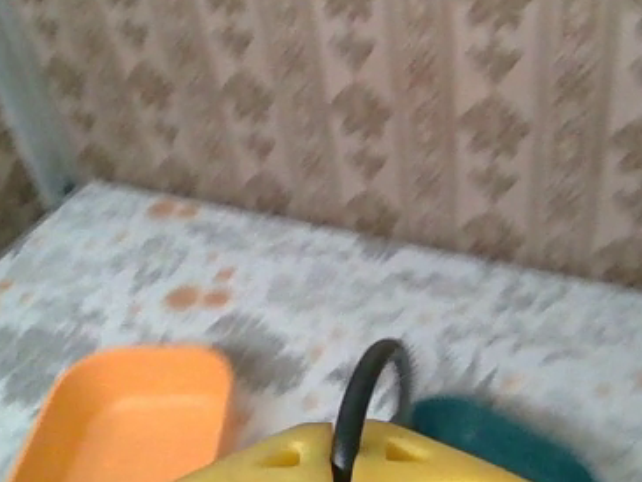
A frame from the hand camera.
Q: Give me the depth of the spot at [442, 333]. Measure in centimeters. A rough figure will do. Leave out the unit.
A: 67
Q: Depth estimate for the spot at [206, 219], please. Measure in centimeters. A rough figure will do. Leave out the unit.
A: 87
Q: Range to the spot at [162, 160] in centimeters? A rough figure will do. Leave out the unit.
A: 91
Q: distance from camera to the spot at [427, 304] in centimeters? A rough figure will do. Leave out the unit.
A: 71
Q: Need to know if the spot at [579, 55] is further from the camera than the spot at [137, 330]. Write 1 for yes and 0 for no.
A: 0
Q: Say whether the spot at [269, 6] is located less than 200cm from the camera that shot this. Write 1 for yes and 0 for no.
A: 1
